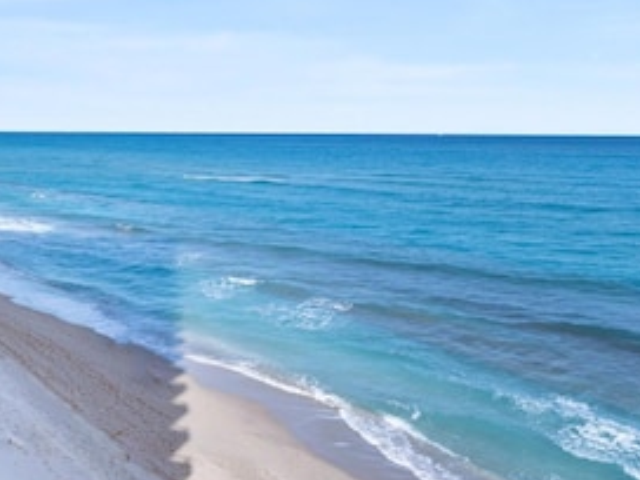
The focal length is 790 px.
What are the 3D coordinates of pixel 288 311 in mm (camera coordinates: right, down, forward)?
(-945, 1918, 22214)

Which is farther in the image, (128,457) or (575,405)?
(575,405)

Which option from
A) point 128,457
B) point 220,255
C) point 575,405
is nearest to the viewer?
point 128,457

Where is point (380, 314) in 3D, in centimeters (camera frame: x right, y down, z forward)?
(151, 191, 2196)

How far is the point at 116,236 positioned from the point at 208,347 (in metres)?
17.5

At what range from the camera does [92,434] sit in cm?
1216

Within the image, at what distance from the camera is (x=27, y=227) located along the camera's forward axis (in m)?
36.9

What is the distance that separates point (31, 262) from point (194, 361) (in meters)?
13.4

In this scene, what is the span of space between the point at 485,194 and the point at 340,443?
44605mm

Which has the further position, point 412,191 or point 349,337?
point 412,191

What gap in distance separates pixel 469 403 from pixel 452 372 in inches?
69.7

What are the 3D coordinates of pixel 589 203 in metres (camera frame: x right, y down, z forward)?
(16.26, -2.44, 51.13)

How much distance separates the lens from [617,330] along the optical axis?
21.0 meters

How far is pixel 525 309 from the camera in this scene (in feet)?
74.8

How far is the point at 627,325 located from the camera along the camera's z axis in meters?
21.6

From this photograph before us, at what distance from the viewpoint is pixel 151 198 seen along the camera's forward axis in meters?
51.2

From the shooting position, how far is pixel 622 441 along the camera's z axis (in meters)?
14.2

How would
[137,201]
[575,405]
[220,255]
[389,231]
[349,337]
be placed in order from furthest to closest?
[137,201]
[389,231]
[220,255]
[349,337]
[575,405]

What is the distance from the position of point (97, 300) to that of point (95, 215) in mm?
20319

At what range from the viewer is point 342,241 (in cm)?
3417

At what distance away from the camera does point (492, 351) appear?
62.1ft

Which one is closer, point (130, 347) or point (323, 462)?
point (323, 462)

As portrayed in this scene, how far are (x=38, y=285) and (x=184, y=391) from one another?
10.9 meters
